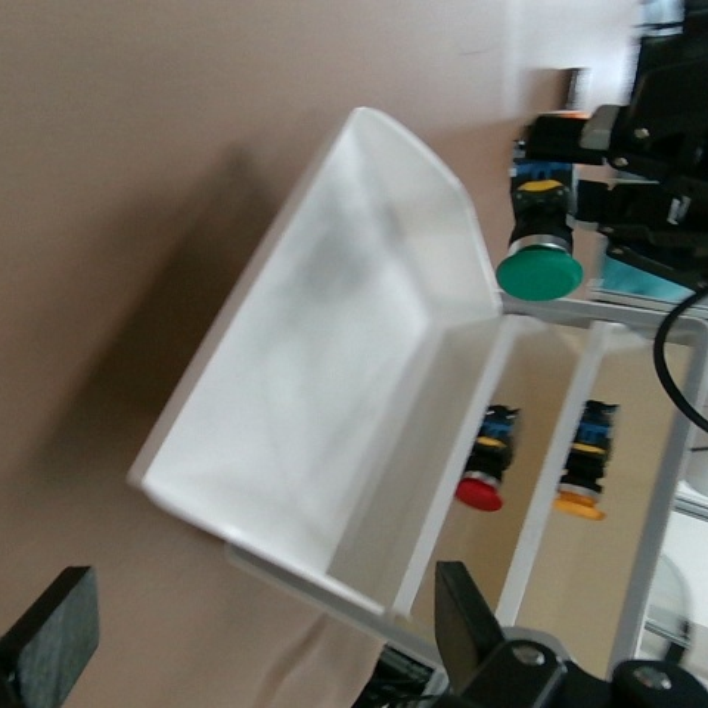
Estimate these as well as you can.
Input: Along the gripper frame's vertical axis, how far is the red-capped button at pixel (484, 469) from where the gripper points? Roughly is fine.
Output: 4 cm down
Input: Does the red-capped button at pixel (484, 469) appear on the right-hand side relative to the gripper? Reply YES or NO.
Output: YES
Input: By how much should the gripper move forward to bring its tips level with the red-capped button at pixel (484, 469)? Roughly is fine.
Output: 25 cm
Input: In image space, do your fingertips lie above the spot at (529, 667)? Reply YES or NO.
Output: YES
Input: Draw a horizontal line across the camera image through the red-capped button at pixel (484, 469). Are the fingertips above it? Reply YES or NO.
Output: NO
